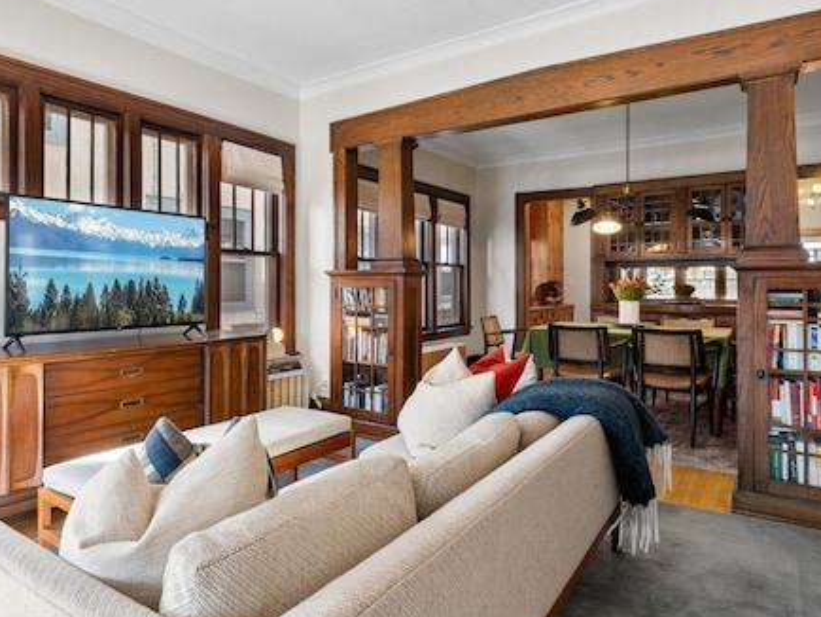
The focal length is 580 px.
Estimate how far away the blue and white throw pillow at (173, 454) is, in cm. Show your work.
Endpoints: (182, 431), (147, 477)
True size ≈ 15.2 cm
Size in the image = √((182 − 147)² + (477 − 431)²) = 58 px
Depth = focal length × true size ÷ size in the image = 580 × 15.2 ÷ 58 = 152.0 cm
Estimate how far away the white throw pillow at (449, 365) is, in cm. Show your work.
Endpoints: (420, 382), (468, 365)
True size ≈ 24.2 cm
Size in the image = √((468 − 420)² + (382 − 365)²) = 51 px
Depth = focal length × true size ÷ size in the image = 580 × 24.2 ÷ 51 = 275.2 cm
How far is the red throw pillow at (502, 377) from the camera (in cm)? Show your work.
Endpoints: (494, 391), (531, 356)
True size ≈ 23.7 cm
Size in the image = √((531 − 494)² + (391 − 356)²) = 51 px
Depth = focal length × true size ÷ size in the image = 580 × 23.7 ÷ 51 = 269.5 cm
